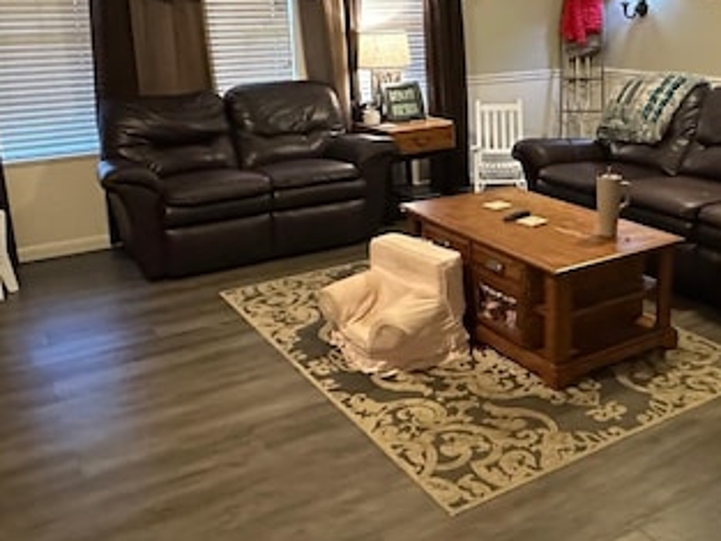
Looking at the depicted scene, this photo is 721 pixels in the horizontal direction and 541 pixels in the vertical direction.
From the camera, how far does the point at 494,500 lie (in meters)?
2.44

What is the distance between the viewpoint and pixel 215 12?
525cm

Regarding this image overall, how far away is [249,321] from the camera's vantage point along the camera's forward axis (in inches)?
154

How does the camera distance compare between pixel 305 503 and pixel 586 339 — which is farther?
pixel 586 339

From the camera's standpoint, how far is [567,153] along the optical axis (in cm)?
467

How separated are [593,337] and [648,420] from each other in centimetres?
45

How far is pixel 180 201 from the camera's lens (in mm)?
4404

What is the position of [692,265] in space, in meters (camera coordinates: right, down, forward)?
(1.61, -0.01, 3.62)

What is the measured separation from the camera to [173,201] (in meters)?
4.40

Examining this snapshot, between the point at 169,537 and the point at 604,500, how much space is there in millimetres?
1266

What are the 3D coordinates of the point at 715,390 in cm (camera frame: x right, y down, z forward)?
(136, 47, 290)

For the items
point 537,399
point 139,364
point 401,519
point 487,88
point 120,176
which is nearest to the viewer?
point 401,519

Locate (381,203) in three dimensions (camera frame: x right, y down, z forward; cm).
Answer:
(14, -43, 502)

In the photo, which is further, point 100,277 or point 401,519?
point 100,277

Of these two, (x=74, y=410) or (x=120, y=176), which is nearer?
(x=74, y=410)

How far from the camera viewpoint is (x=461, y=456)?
8.74 ft

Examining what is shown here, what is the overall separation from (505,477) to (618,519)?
382 mm

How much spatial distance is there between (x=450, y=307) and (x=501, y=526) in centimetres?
110

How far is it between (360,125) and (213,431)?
3063 mm

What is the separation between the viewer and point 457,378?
10.4 ft

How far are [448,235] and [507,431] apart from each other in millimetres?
1051

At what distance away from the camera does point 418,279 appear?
131 inches

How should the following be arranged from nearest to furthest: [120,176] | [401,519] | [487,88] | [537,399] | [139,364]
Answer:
[401,519], [537,399], [139,364], [120,176], [487,88]
